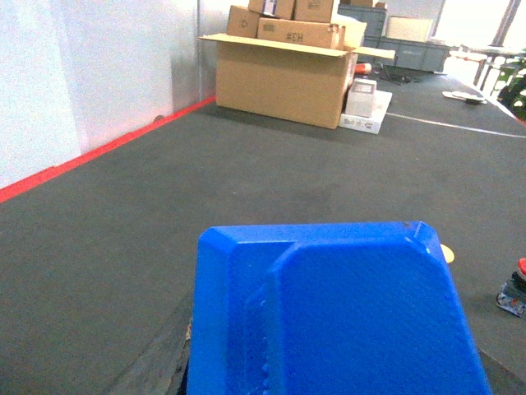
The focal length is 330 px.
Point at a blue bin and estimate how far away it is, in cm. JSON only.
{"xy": [334, 309], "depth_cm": 6.0}
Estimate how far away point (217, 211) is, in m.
0.648
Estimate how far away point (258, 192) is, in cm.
72.8
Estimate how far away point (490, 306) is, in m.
0.484
